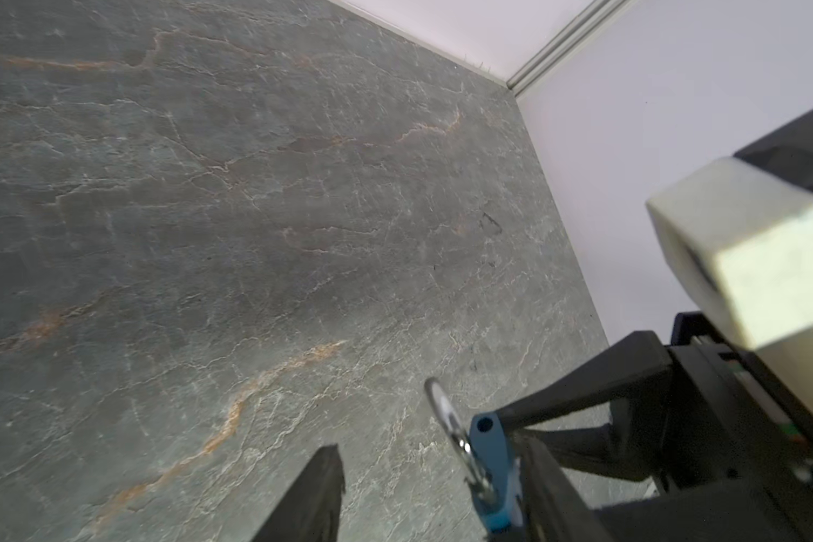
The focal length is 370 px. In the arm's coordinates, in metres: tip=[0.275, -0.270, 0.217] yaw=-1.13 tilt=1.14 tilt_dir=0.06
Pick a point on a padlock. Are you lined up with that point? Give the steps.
Padlock: pixel (491, 467)
Where the gripper would land, going straight down: (216, 486)
Gap right in the image ≈ 0.048 m
Gap up in the image ≈ 0.003 m
Image right, in the arm's axes = (cos(yaw), sin(yaw)) = (cos(-1.13), sin(-1.13)) = (0.427, -0.904)
Image up, in the arm's axes = (-sin(yaw), cos(yaw)) = (0.904, 0.427)
Move = gap right × image right + gap up × image up = 0.048 × (0.427, -0.904) + 0.003 × (0.904, 0.427) = (0.023, -0.042) m
New position = tip + move = (0.275, -0.270) + (0.023, -0.042) = (0.298, -0.312) m
Length of the move = √(0.023² + (-0.042)²) = 0.048 m
Lined up (within 0.02 m)? 0.048 ≥ 0.02, so no
